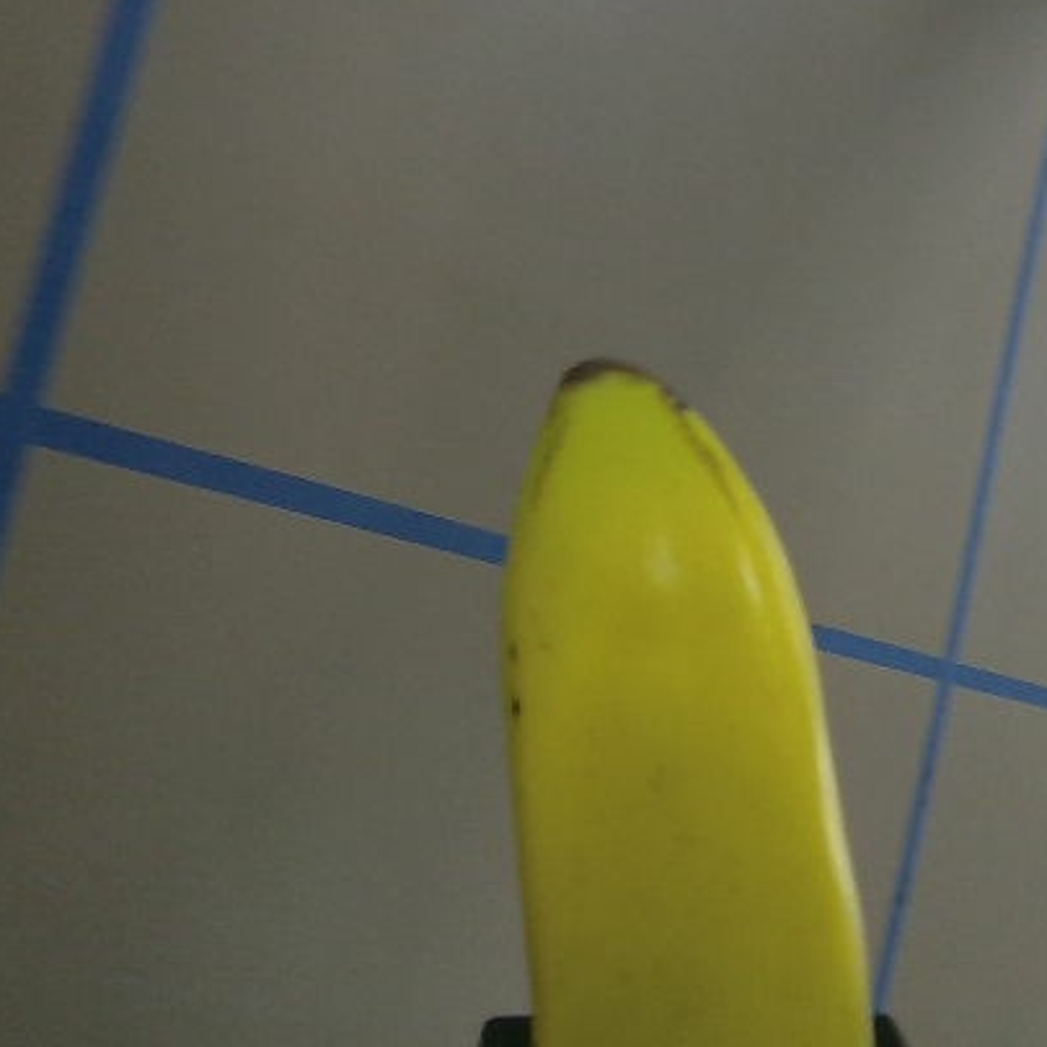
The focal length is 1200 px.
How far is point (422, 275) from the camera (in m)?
0.363
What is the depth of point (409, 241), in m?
0.360
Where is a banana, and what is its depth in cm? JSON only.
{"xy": [683, 838], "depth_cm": 11.9}
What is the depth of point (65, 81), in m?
0.300
